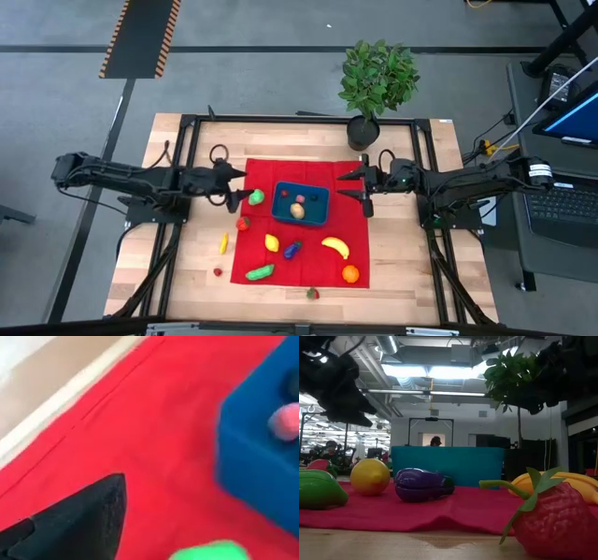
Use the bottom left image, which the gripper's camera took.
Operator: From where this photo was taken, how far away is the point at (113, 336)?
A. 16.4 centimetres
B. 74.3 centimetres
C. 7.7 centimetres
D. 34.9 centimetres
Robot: D
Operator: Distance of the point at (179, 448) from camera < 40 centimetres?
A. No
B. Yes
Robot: B
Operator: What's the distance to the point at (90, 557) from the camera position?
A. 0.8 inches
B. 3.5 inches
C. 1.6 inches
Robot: B
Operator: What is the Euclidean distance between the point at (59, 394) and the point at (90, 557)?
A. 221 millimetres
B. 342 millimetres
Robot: A
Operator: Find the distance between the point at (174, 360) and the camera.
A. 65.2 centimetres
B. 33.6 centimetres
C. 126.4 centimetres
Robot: B
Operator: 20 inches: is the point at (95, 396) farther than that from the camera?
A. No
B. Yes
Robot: A
